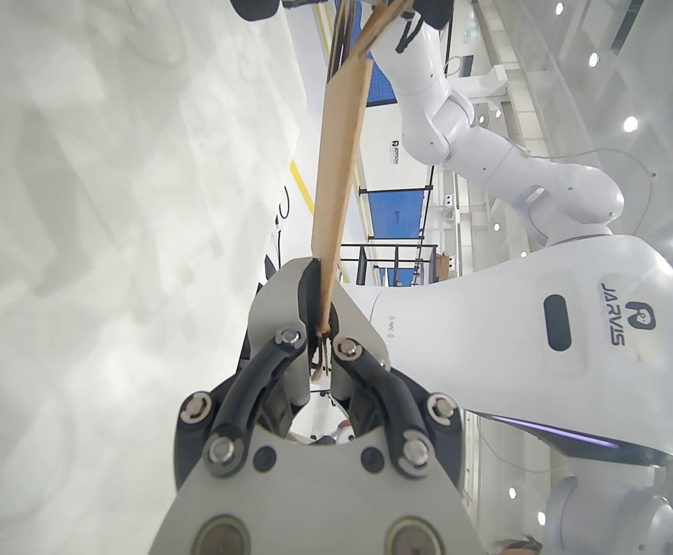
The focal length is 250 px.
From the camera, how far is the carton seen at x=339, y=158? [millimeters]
89 mm.
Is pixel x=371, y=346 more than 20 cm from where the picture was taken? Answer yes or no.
No.
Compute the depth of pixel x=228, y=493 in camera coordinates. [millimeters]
50 mm.
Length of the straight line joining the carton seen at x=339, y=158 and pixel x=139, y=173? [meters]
0.194 m.
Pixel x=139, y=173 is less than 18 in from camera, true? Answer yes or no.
Yes.
